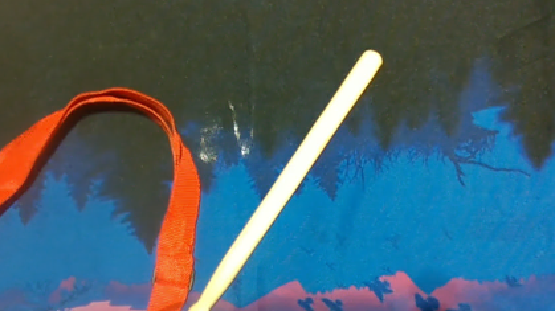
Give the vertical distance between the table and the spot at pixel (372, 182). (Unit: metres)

~0.000 m

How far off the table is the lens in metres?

~0.424 m

